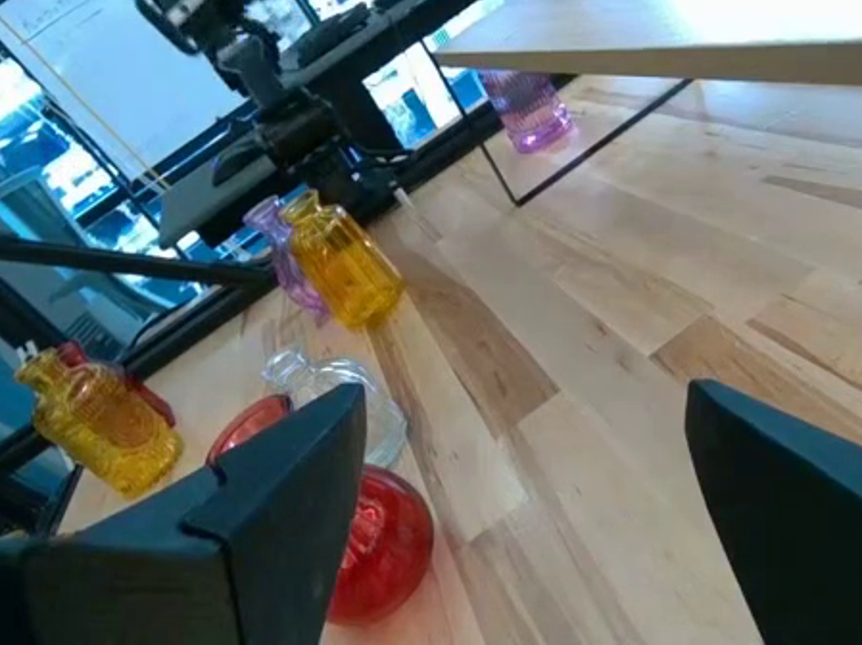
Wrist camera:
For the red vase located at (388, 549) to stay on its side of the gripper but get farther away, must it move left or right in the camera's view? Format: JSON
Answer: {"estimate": "left"}
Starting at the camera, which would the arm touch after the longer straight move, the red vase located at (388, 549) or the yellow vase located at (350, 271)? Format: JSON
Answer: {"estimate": "the yellow vase"}
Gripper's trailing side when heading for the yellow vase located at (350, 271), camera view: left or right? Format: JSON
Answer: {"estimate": "right"}
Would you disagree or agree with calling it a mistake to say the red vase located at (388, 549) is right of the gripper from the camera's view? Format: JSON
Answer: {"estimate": "agree"}
